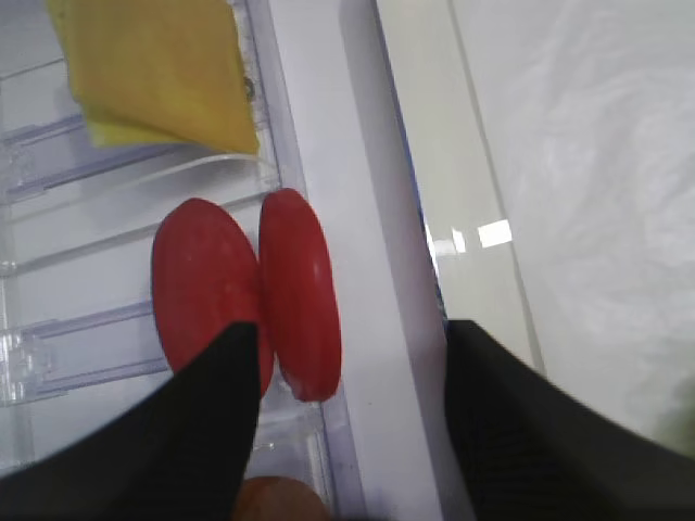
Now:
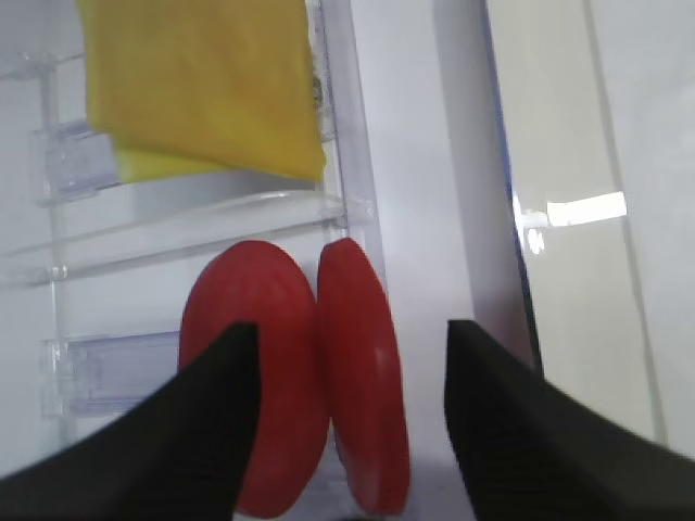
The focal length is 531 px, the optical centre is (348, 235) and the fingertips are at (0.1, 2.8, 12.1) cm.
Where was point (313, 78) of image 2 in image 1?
[244, 78]
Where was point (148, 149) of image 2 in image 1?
[115, 118]
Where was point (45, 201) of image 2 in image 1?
out of view
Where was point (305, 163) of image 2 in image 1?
[242, 140]
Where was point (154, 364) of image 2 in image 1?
[106, 340]
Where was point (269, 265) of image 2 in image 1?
[216, 221]
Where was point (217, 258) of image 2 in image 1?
[171, 215]
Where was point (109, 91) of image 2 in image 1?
[85, 68]
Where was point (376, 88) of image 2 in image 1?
[298, 83]
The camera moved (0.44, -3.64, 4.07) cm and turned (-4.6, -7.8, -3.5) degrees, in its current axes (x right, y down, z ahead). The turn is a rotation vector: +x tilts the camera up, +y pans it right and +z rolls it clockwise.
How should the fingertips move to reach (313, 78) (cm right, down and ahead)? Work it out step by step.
In image 1: (244, 78)
Lens distortion: small
Corrected for the turn = (244, 78) rotated by (4.6, 7.8, 3.5) degrees = (327, 29)
Shift in y = 29 − 78 = -49 px
Pixels from centre = 29 − 235 = -206 px
Depth = (focal length × move down − pixels from centre × move ahead) ÷ shift = (531 × (-3.64) − (-206) × 4.07) ÷ (-49) = (-1932.84 − (-838.42)) ÷ (-49) = -1094.42 ÷ (-49) = 22.3 cm
Right of the camera = (x − centre x) × depth ÷ focal length = (313 − 348) × 22.3 ÷ 531 = -1.5 cm
Down from the camera = (y − centre y) × depth ÷ focal length = (78 − 235) × 22.3 ÷ 531 = -6.6 cm
From the fingertips = (right, down, depth) − fingertips = (-1.5, -6.6, 22.3) − (0.1, 2.8, 12.1) = (-1.6, -9.4, 10.2) cm
Between the fingers? no
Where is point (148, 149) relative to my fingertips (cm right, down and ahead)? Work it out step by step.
In image 1: (115, 118)
Lens distortion: small
Corrected for the turn = (115, 118) rotated by (4.6, 7.8, 3.5) degrees = (201, 68)
Shift in y = 68 − 149 = -81 px
Pixels from centre = 68 − 235 = -167 px
Depth = (focal length × move down − pixels from centre × move ahead) ÷ shift = (531 × (-3.64) − (-167) × 4.07) ÷ (-81) = (-1932.84 − (-679.69)) ÷ (-81) = -1253.15 ÷ (-81) = 15.5 cm
Right of the camera = (x − centre x) × depth ÷ focal length = (148 − 348) × 15.5 ÷ 531 = -5.8 cm
Down from the camera = (y − centre y) × depth ÷ focal length = (149 − 235) × 15.5 ÷ 531 = -2.5 cm
From the fingertips = (right, down, depth) − fingertips = (-5.8, -2.5, 15.5) − (0.1, 2.8, 12.1) = (-5.9, -5.3, 3.4) cm
Between the fingers? no
